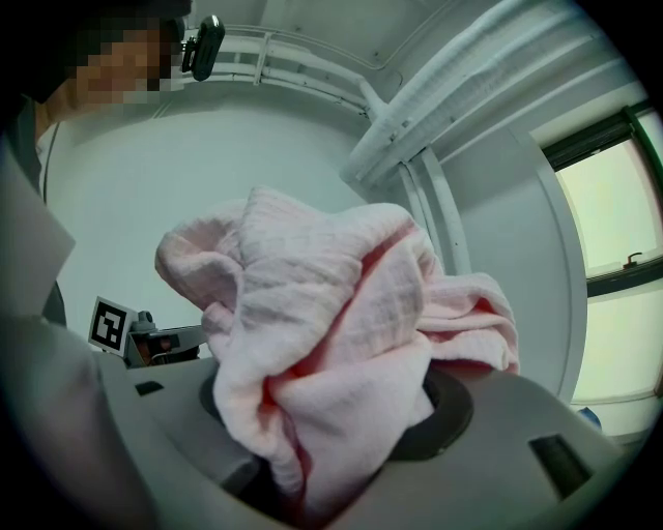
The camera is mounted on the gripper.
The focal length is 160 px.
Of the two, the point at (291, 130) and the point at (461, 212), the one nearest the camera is the point at (461, 212).
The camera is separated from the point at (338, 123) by 1271 millimeters.
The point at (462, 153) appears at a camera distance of 734 millimeters.
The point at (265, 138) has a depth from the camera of 915 millimeters.
